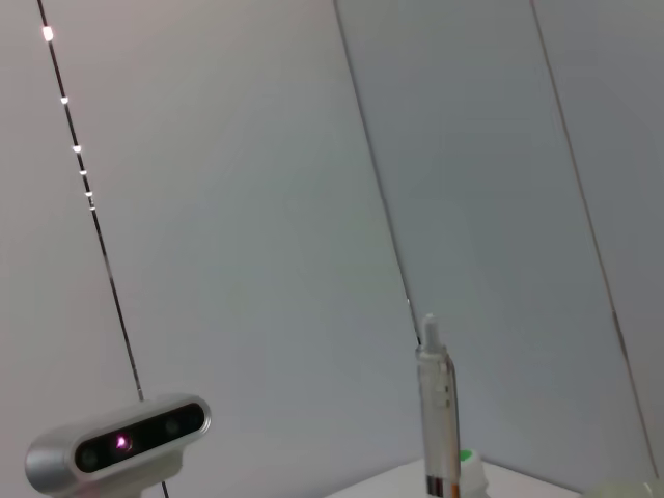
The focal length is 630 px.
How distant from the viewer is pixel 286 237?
0.909 m

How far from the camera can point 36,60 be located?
815 mm

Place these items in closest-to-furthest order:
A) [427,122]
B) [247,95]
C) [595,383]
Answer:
[595,383], [427,122], [247,95]

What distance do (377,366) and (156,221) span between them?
1.244 feet

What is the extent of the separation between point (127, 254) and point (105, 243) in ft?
0.100

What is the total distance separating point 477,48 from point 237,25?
391mm

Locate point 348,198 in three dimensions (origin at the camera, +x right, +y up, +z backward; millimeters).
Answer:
(14, 78, -948)

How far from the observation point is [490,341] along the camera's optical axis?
0.793 m

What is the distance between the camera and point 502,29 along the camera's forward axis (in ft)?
2.131

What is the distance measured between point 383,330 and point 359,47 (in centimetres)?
42.3

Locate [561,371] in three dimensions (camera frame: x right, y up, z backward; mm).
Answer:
(240, -131, -682)

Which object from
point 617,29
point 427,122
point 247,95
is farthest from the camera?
point 247,95

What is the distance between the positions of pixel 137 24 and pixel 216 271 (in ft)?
1.164

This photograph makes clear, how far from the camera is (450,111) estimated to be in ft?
2.497

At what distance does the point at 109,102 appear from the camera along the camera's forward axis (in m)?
0.842

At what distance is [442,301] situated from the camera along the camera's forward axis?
875 mm

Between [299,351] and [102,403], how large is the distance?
0.266 m

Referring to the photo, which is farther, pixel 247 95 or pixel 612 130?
pixel 247 95

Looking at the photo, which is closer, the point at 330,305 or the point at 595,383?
the point at 595,383

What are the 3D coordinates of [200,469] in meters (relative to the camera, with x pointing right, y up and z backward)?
(-0.184, -0.293, -0.845)

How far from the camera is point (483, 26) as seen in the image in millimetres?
674

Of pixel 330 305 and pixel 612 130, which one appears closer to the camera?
pixel 612 130

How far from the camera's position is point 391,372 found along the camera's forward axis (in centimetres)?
94.1
